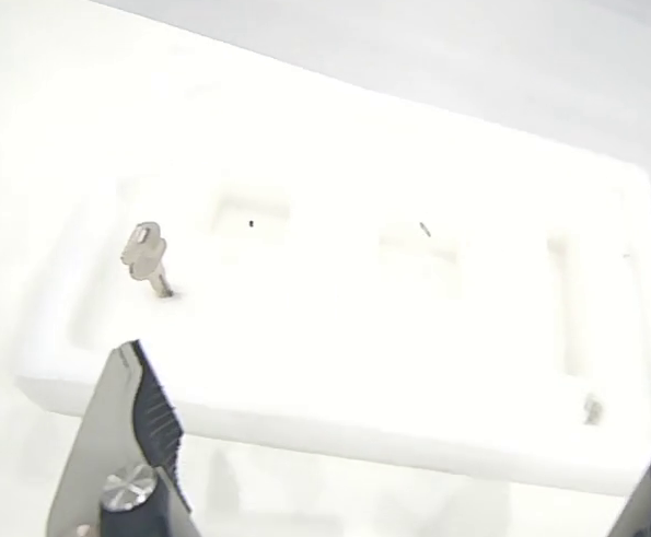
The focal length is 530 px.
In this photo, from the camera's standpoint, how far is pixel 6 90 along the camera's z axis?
13.54 inches

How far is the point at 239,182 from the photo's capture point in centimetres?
27.2

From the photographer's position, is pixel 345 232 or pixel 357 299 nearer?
pixel 357 299

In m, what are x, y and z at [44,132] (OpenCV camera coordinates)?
(-0.158, -0.076, 0.329)

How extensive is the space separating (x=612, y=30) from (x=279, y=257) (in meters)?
1.785

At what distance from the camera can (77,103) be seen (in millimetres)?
343

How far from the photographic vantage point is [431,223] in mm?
268

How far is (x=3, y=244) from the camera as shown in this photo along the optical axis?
0.287 m

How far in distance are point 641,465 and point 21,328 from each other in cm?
28.7

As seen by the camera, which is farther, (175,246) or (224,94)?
(224,94)

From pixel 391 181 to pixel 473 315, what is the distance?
0.288 feet

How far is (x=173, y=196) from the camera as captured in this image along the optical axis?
261mm

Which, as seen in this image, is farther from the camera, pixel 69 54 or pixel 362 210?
pixel 69 54

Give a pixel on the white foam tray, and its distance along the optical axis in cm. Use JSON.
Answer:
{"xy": [650, 281], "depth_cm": 24.7}

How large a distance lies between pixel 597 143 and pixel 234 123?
1292mm

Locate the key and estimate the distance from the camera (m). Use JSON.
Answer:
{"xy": [143, 258], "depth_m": 0.217}

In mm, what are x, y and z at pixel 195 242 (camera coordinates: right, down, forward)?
(-58, -11, 250)

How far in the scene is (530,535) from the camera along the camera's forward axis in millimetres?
217

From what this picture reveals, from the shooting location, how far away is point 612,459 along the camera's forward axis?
0.649 ft
